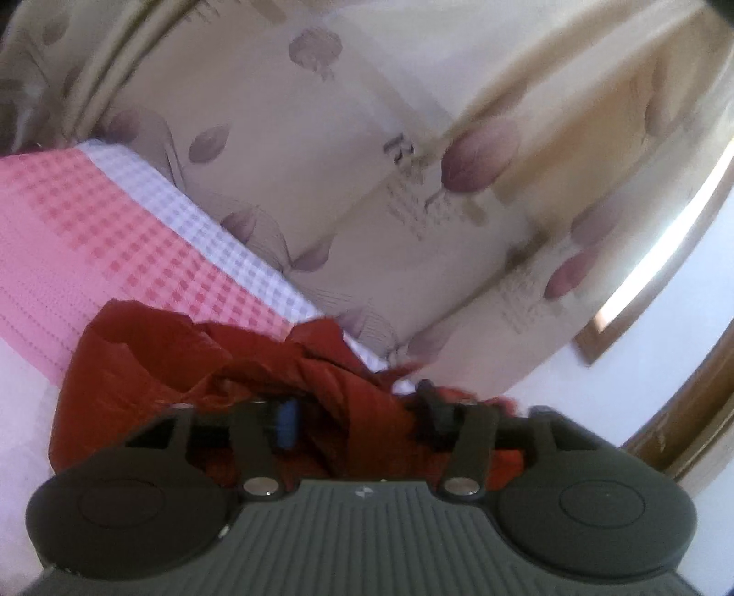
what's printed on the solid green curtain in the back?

the curtain isn't solid green, it's a pale beige-ish one with purplish-pink leaves and some writing on it.

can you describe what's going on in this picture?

a black gripper is in the foreground, with a crumpled dark red cloth at its jaws. behind it is a pink and white checked fabric surface and a light curtain with a leaf print. the view is tilted, with a bright gap of light and some brown wood over on the right.

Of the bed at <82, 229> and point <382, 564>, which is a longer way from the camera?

the bed at <82, 229>

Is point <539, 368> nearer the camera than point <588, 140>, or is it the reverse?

point <588, 140>

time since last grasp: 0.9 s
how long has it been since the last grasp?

it's been 0.9 s since the last grasp.

